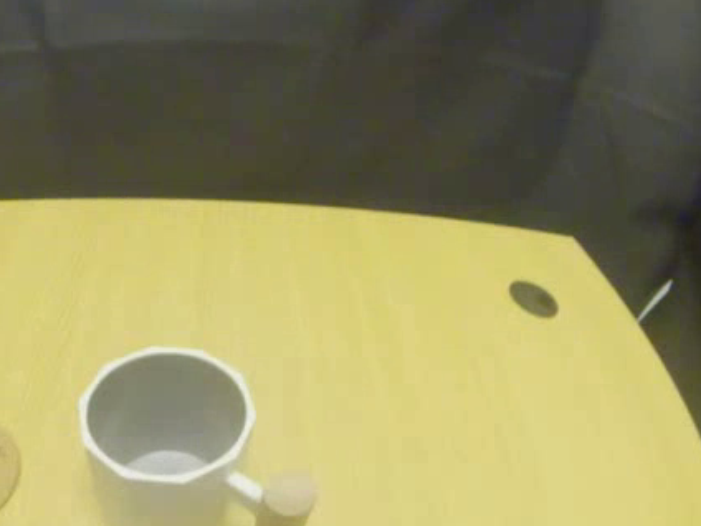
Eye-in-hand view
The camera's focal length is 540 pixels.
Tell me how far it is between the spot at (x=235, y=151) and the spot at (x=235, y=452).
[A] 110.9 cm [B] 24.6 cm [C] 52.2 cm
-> [C]
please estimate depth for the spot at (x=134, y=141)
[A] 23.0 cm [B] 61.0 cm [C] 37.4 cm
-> [B]
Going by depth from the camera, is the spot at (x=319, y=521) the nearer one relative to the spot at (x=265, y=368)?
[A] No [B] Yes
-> [B]
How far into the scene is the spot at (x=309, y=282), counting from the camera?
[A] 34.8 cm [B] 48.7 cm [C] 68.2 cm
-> [B]
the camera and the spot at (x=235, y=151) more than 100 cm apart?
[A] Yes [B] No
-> [B]
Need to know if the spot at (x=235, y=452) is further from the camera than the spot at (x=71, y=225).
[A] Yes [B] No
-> [B]
